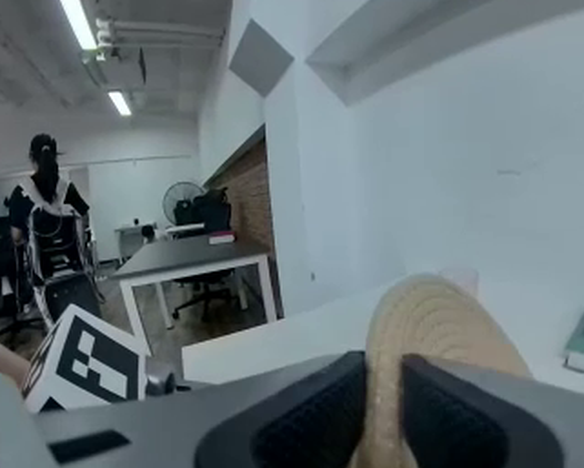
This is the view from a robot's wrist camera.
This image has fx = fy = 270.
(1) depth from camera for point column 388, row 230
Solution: ~80 cm.
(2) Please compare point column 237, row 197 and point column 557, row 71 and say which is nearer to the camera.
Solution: Point column 557, row 71.
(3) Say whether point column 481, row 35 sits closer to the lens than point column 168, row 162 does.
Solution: Yes.
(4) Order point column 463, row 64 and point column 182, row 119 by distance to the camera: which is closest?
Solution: Point column 463, row 64.
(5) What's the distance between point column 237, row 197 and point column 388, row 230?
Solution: ~254 cm.
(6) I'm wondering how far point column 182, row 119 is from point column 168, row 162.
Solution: ~94 cm.
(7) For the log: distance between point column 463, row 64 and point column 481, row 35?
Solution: ~8 cm.
